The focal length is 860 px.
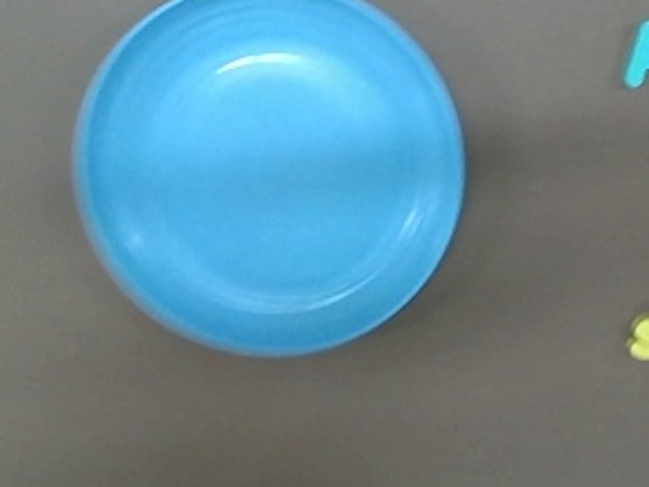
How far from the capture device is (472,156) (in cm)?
46.5

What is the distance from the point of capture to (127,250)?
1.526ft

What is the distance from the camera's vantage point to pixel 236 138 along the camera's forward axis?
1.505 ft

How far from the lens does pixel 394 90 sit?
0.442 m

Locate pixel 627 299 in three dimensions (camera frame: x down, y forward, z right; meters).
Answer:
(0.032, 0.484, 0.174)

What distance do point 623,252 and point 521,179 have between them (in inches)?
2.90

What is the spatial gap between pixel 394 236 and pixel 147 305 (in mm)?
137

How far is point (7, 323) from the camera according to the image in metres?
0.501

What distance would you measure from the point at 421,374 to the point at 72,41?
265mm

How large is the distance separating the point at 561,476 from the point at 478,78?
24.6 cm

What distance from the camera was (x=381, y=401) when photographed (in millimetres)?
507

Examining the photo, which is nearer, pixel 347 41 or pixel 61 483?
pixel 347 41

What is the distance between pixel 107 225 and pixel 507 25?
0.234 m

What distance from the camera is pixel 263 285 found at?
0.478 metres

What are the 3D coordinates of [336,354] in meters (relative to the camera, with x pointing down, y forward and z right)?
(0.064, 0.500, 0.008)

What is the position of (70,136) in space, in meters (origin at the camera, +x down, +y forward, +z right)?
(-0.057, 0.470, -0.136)

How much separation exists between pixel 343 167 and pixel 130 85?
0.117 meters

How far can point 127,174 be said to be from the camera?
460 mm

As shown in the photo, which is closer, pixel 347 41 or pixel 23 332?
pixel 347 41

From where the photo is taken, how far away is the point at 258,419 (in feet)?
1.681
